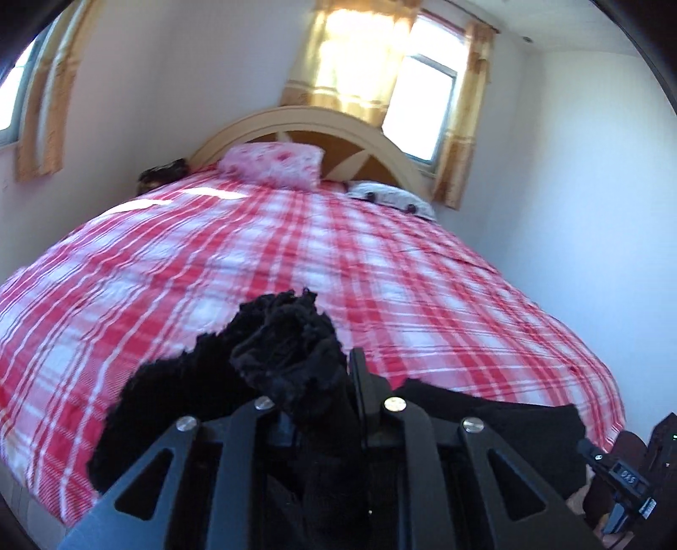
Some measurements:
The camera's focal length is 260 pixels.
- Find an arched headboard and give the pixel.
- [305, 123]
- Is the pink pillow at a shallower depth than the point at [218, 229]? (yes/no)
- No.
